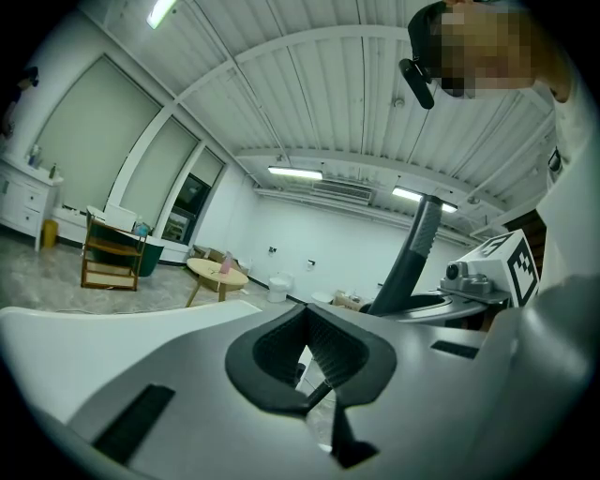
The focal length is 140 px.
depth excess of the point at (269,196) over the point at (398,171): 241 centimeters
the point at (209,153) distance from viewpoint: 245 centimeters
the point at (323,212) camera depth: 358 centimeters
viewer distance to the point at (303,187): 339 centimeters
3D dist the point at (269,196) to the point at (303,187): 123 centimeters
